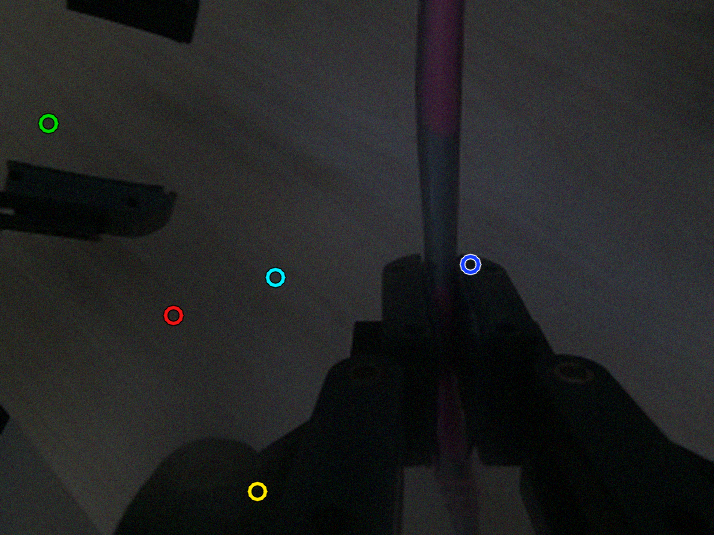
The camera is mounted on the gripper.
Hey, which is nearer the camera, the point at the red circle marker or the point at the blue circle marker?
It looks like the point at the blue circle marker is nearer.
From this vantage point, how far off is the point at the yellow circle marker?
The camera is 5.4 centimeters from the point at the yellow circle marker.
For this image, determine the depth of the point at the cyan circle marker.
The point at the cyan circle marker sits about 22.7 centimeters away.
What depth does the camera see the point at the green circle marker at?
About 29.6 centimeters.
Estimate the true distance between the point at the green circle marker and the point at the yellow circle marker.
About 31.4 centimeters, straight-line.
